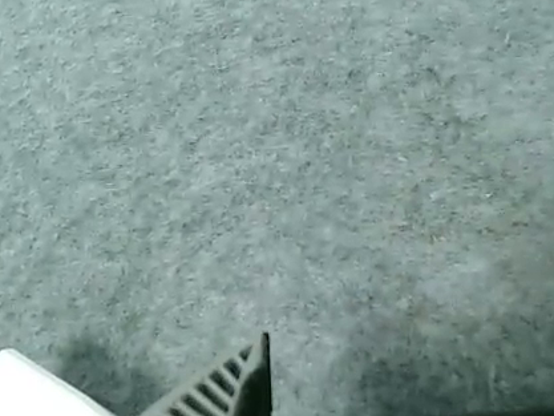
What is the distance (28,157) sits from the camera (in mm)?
284

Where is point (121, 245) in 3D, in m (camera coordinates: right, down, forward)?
(-0.060, 0.015, 0.238)

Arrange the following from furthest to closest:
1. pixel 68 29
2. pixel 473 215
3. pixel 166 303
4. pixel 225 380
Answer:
pixel 68 29, pixel 166 303, pixel 473 215, pixel 225 380

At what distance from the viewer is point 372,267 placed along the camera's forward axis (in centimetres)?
19.7

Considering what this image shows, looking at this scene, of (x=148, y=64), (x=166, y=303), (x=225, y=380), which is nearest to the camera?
(x=225, y=380)

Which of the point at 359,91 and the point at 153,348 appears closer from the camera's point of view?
the point at 153,348

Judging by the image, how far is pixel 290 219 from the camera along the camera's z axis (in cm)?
21.8

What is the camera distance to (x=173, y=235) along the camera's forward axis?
0.760ft

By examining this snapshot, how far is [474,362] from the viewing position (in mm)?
169

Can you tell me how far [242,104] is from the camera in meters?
0.258

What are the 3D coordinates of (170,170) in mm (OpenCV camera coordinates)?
(-43, -15, 250)

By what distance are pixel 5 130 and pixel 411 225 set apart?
0.203 meters

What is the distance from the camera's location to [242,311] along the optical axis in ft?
0.670

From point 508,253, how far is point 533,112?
58mm

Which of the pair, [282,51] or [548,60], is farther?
[282,51]

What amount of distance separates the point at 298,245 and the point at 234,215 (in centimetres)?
3.0

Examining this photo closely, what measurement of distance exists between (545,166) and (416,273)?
57 mm

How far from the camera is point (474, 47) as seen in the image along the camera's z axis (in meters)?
0.235

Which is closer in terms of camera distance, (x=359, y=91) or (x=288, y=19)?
(x=359, y=91)

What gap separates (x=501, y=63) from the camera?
0.226m

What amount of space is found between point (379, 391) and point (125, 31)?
0.729ft

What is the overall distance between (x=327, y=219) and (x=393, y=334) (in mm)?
50

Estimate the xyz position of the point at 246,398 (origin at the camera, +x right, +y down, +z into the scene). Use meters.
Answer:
(-0.005, 0.034, 0.106)
